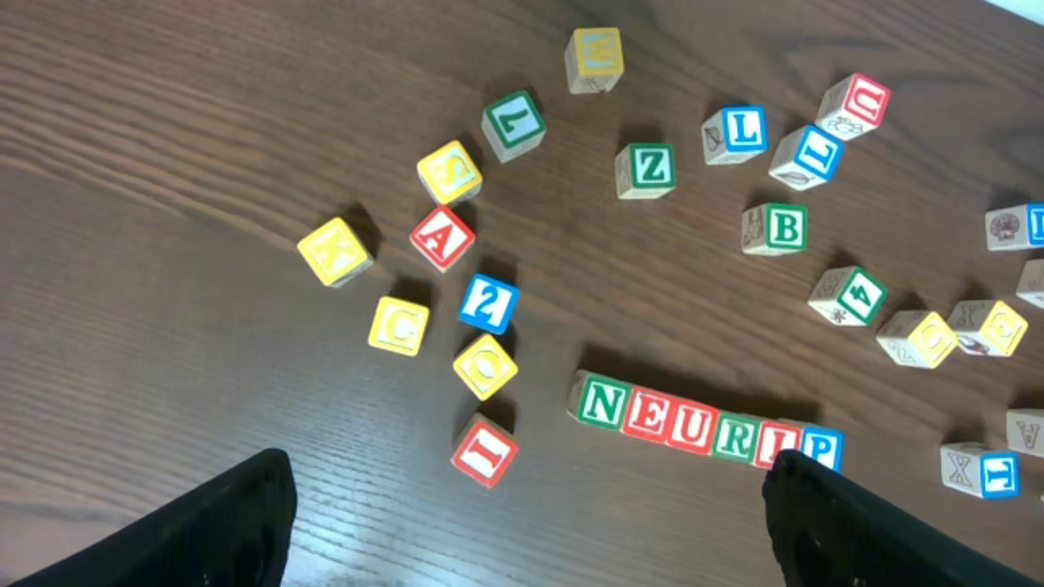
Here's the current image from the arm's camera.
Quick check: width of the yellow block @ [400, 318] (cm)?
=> 3 cm
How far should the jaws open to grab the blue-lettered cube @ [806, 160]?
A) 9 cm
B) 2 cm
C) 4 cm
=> C)
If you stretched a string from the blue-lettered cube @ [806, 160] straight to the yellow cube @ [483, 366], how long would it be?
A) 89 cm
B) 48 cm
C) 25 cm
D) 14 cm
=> C)
